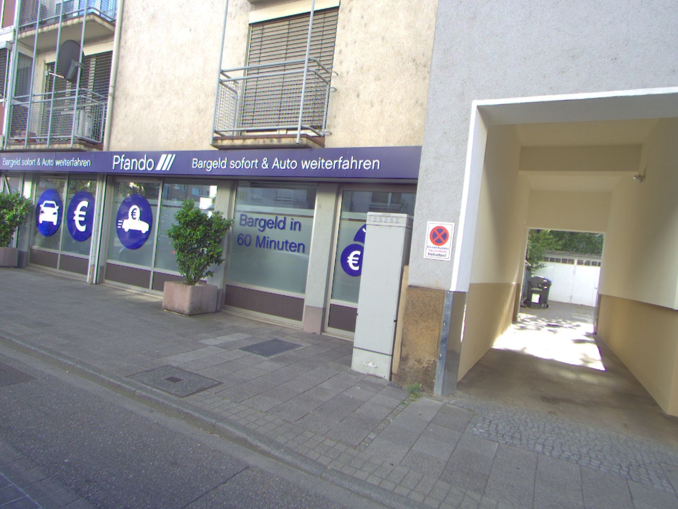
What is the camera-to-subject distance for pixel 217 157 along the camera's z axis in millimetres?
7415

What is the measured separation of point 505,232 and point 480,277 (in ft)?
8.94

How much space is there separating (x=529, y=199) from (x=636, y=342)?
7.04 meters

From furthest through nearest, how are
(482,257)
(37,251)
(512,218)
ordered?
(37,251)
(512,218)
(482,257)

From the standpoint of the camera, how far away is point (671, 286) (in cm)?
535

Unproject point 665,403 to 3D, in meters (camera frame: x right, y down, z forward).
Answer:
(4.03, 1.77, 5.22)

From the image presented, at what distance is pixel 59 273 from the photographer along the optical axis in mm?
10374

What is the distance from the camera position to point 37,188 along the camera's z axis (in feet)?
36.3

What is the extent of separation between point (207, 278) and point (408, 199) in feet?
13.6

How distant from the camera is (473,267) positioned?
4.92 metres

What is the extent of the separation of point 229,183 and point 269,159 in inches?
54.5

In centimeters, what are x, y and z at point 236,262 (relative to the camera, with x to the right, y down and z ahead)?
(-201, 15, 811)

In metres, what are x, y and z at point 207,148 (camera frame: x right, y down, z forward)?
(-2.61, -2.00, 8.25)

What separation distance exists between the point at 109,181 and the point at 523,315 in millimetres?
14910

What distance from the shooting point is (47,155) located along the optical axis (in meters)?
9.84

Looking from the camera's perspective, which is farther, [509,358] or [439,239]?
[509,358]

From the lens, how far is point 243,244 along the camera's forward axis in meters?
7.78

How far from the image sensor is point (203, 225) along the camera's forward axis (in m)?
7.29

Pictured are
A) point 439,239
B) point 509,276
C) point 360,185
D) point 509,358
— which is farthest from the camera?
point 509,276

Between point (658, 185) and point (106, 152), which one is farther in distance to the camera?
point (106, 152)

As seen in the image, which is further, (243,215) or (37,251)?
(37,251)

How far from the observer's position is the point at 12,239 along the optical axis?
10.7 m

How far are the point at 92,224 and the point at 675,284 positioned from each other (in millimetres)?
11143
